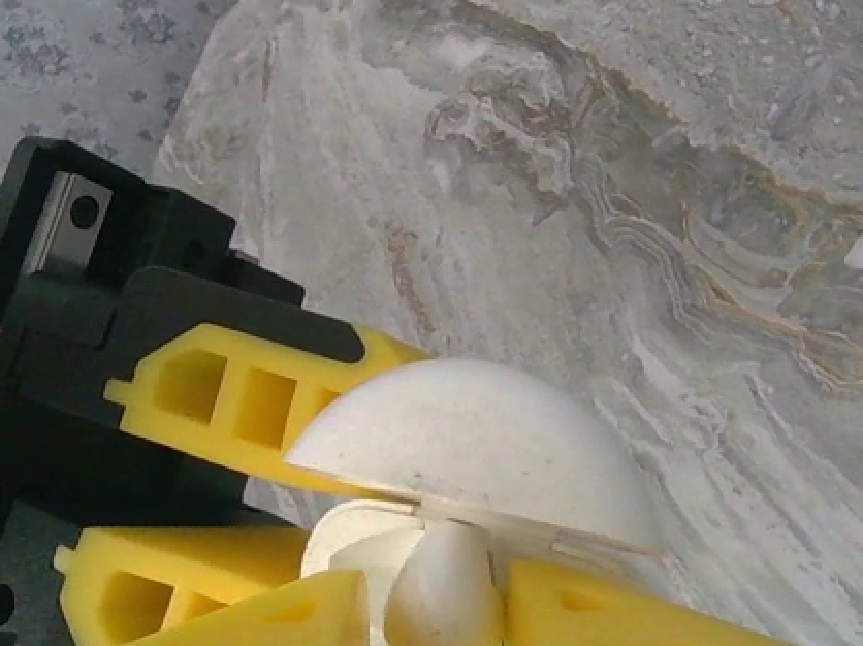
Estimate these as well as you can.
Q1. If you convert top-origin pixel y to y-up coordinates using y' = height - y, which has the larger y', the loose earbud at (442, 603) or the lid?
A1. The lid

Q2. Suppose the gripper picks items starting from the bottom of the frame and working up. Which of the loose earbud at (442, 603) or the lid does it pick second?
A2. The lid

